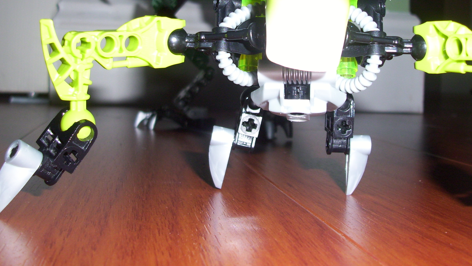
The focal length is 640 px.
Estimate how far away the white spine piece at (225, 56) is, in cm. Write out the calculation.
Edge pixels: (242, 6), (244, 86)
Actual size: about 3.0 cm
Size in the image = sqrt((244 - 242)^2 + (86 - 6)^2) = 80 px
Depth = focal length * actual size / size in the image = 640 * 3.0 / 80 = 24.0 cm
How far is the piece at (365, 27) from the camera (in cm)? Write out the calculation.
Edge pixels: (366, 12), (350, 93)
Actual size: about 3.1 cm
Size in the image = sqrt((366 - 350)^2 + (93 - 12)^2) = 83 px
Depth = focal length * actual size / size in the image = 640 * 3.1 / 83 = 23.9 cm
